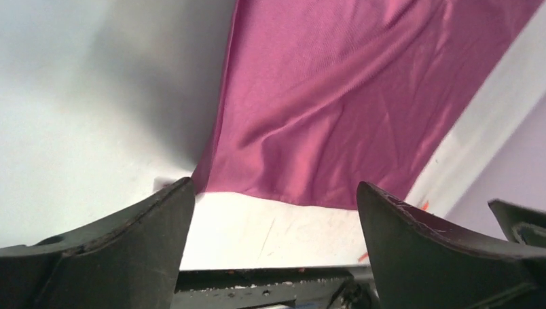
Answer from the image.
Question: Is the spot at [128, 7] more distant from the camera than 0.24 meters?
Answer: Nope.

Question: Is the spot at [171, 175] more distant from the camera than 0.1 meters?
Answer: Yep.

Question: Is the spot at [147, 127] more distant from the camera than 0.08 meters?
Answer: Yep.

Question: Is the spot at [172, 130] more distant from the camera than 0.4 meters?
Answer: Nope.

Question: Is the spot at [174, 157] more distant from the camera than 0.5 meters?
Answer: Nope.

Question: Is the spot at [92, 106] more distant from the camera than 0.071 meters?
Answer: Yep.

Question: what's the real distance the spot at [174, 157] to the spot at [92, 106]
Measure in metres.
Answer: 0.062 meters.

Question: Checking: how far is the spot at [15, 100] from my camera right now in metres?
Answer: 0.140 meters.

